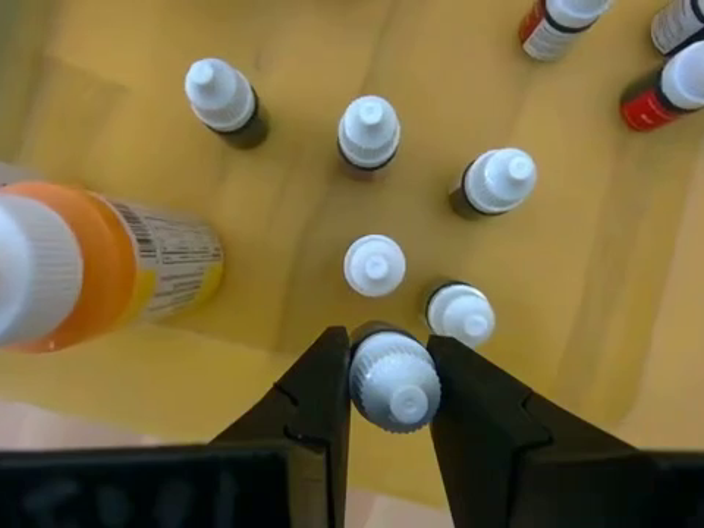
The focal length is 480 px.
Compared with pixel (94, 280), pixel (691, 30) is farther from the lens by 56 mm.
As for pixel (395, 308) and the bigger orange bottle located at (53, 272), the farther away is pixel (395, 308).
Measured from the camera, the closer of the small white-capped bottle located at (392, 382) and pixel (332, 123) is the small white-capped bottle located at (392, 382).
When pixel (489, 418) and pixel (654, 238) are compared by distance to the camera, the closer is pixel (489, 418).
